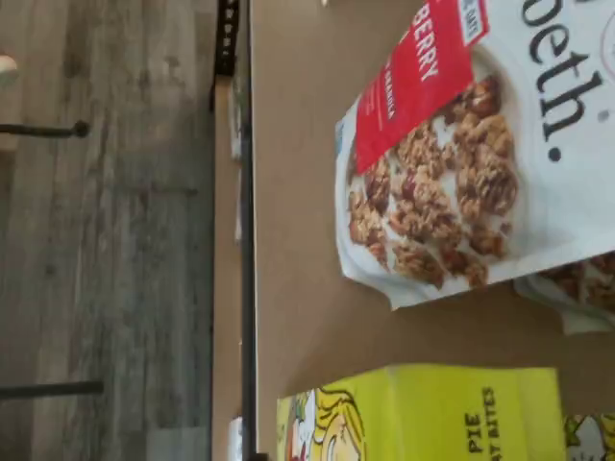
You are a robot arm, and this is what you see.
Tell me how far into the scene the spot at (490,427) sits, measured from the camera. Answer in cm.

around 14.8 cm

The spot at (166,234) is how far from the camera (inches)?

around 41.6 in

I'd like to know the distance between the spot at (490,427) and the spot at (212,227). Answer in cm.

around 96.5 cm

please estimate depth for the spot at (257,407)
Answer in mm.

around 288 mm

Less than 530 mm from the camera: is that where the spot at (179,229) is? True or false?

false

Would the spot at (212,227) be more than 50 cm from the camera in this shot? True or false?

true

